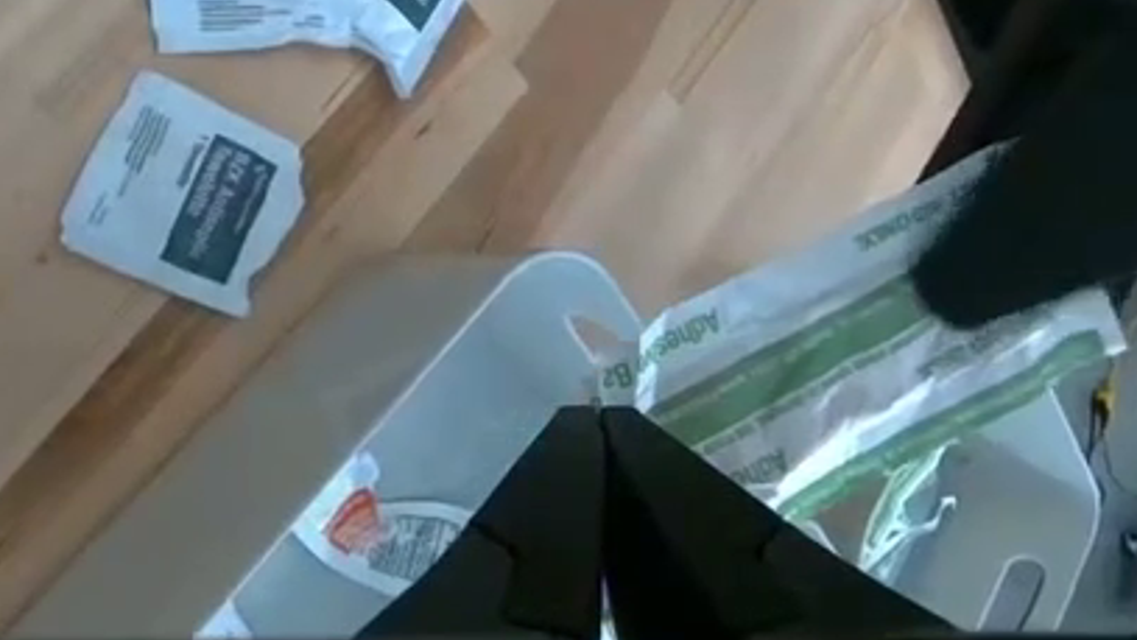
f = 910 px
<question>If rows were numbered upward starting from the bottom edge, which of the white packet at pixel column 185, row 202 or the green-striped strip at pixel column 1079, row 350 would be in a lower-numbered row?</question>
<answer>the green-striped strip</answer>
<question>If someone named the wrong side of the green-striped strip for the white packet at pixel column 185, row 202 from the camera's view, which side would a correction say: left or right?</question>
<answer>left</answer>
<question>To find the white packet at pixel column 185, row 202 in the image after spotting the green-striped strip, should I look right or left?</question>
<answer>left</answer>
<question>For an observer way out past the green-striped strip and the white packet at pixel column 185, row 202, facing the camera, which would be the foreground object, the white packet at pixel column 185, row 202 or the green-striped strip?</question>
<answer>the white packet</answer>
